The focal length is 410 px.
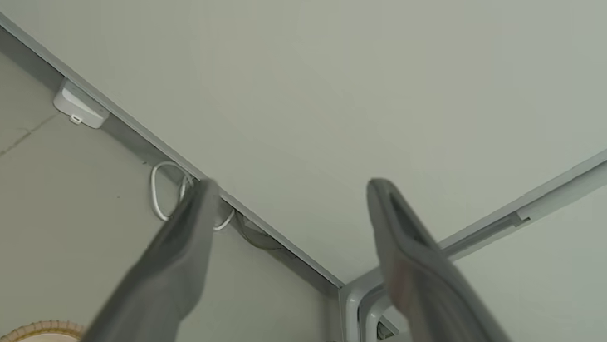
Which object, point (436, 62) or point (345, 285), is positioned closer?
point (436, 62)

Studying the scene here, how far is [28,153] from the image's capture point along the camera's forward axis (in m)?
0.647

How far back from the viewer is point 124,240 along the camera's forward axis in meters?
0.690

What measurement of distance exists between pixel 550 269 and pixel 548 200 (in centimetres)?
19.8

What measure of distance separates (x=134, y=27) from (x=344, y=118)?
388mm

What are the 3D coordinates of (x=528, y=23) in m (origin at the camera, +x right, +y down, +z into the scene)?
(0.354, -0.231, 0.620)

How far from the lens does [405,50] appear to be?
65.6cm

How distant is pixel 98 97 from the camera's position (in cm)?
73.9

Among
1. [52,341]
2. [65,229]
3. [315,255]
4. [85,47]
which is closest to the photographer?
[52,341]

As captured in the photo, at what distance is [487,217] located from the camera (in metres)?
0.846

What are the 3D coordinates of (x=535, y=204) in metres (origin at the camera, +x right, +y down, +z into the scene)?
(0.479, 0.069, 0.826)

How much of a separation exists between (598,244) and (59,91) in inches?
44.89

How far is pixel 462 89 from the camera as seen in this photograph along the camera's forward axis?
2.260 feet

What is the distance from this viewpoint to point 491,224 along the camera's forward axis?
34.05 inches

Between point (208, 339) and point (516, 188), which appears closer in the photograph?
point (208, 339)

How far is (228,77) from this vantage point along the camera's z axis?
0.702m

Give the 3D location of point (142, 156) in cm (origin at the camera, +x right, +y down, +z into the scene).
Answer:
(-33.2, -3.1, 83.4)

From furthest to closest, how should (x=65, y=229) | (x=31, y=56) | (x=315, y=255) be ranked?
(x=315, y=255) → (x=31, y=56) → (x=65, y=229)

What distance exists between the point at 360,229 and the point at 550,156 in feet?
1.299

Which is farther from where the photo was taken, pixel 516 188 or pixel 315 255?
pixel 315 255

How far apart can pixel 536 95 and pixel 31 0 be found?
2.834 feet

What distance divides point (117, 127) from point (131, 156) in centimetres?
7.1

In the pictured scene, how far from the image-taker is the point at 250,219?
0.879m
